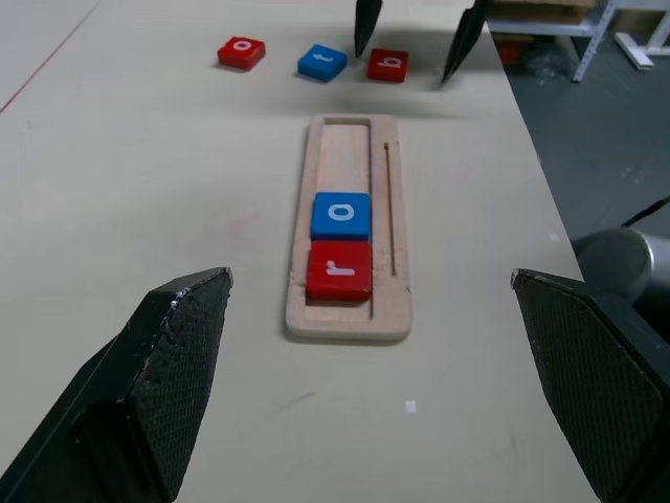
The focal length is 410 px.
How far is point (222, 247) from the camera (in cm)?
21.9
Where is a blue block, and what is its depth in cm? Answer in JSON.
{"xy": [340, 215], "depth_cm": 22.1}
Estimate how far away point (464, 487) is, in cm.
15.0
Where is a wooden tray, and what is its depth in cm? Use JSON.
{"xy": [352, 156], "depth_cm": 26.1}
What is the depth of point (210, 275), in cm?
9.1
